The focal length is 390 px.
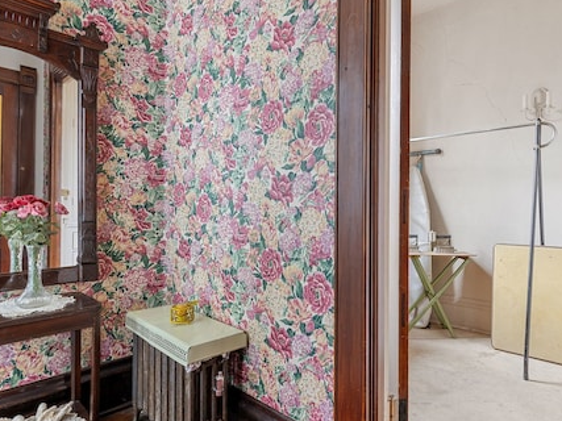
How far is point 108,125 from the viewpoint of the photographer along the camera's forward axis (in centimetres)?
224

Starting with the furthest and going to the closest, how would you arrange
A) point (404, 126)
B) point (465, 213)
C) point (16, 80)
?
point (465, 213) → point (16, 80) → point (404, 126)

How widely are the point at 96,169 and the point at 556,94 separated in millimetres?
3298

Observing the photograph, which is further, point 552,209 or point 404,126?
point 552,209

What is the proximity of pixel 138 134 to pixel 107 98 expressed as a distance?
0.24m

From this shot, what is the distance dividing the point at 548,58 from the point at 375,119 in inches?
105

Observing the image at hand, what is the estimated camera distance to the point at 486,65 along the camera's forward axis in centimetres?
335

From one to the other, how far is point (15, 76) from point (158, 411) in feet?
5.52

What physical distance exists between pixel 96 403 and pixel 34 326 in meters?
0.45

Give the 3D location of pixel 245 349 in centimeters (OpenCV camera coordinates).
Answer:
(-15, 62, 179)

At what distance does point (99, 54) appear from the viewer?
2176mm

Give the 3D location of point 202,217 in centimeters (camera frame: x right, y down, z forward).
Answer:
(-40, 4, 209)

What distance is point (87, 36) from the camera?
212 cm

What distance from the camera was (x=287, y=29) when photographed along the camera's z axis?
5.17ft

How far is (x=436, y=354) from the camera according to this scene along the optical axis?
2965mm

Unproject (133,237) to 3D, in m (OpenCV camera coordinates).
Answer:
(-0.82, 0.15, 2.33)

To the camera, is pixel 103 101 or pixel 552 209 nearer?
pixel 103 101

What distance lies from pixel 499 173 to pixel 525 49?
3.40 feet

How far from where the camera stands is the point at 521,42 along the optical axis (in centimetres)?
312

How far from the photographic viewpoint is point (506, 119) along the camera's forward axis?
3.24m

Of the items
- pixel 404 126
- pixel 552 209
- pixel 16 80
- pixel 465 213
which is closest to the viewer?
pixel 404 126

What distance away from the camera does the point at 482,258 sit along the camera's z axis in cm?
343

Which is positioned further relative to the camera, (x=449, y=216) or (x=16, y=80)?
(x=449, y=216)
